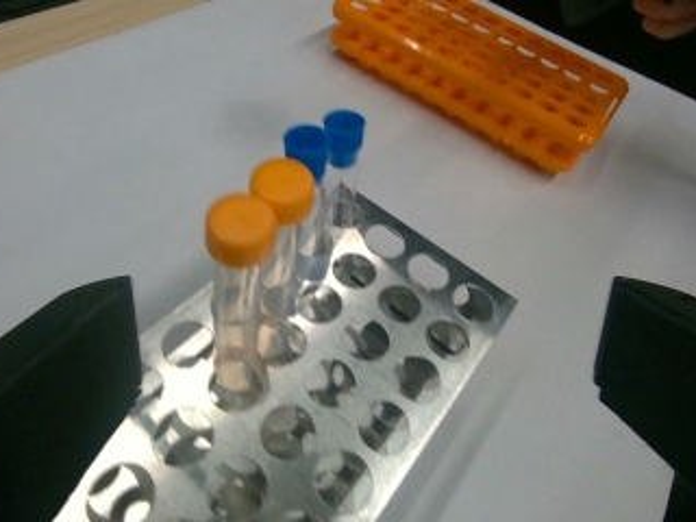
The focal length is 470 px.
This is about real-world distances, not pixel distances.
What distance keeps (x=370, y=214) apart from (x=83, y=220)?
0.176 metres

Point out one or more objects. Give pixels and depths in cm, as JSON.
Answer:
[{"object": "metal tube rack", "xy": [407, 327], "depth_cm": 18.9}, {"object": "orange rack", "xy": [483, 75], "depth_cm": 37.6}]

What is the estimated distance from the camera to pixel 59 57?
35.5 centimetres

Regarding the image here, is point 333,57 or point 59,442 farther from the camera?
point 333,57

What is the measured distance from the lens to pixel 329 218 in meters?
0.217

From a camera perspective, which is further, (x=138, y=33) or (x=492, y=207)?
(x=138, y=33)

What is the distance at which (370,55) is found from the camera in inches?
16.21

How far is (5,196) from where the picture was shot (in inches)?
10.66

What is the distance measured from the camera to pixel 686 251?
37.3 cm

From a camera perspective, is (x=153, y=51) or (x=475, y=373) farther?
(x=153, y=51)

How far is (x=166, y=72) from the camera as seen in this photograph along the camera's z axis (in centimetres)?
37.2

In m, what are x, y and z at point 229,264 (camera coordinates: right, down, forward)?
(-0.035, 0.001, 0.138)

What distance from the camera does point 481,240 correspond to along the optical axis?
33.5 centimetres

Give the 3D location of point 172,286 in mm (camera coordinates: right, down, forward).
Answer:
(-99, 14, 261)

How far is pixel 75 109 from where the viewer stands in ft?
1.070

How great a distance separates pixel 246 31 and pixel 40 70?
0.179 metres

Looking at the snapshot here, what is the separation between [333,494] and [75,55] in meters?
0.385

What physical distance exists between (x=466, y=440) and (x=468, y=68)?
0.917ft
